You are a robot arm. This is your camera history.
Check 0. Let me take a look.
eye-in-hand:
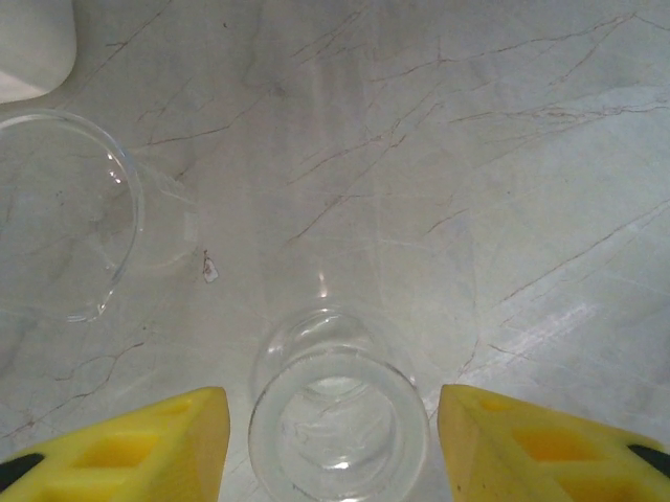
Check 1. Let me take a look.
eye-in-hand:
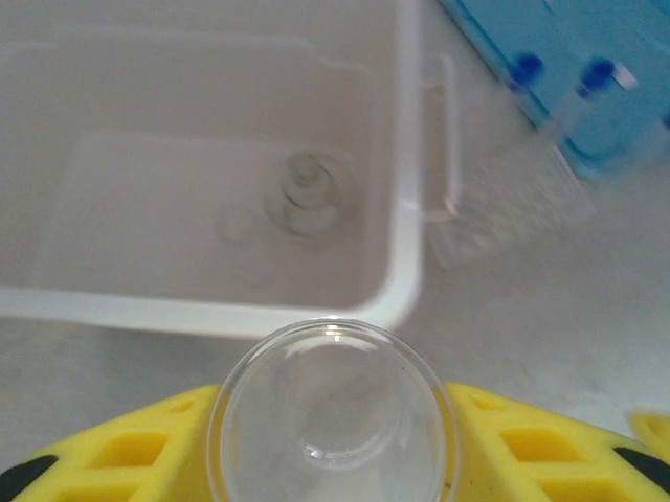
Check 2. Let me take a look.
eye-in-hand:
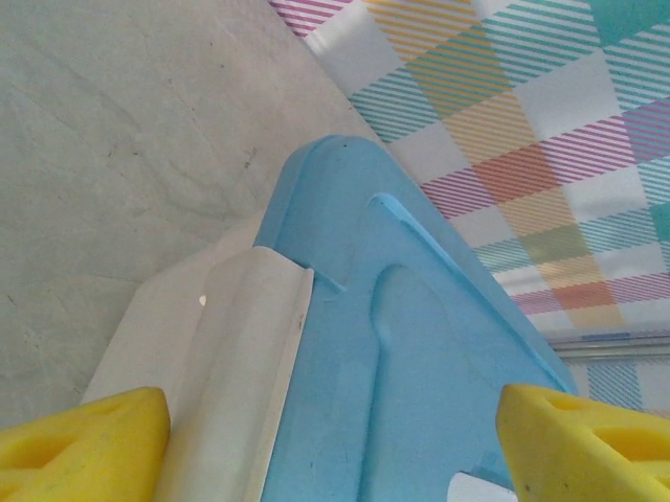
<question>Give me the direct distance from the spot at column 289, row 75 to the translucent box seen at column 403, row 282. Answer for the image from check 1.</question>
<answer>I'd say 220 millimeters.</answer>
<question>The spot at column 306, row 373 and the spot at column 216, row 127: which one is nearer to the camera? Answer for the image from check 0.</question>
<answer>The spot at column 306, row 373, it seems.</answer>
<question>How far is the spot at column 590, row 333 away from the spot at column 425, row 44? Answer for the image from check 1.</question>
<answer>~339 millimeters</answer>
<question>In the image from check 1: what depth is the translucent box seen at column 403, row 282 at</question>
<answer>It's roughly 181 millimeters from the lens.</answer>
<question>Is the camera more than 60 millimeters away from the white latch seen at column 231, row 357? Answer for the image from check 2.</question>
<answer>Yes</answer>
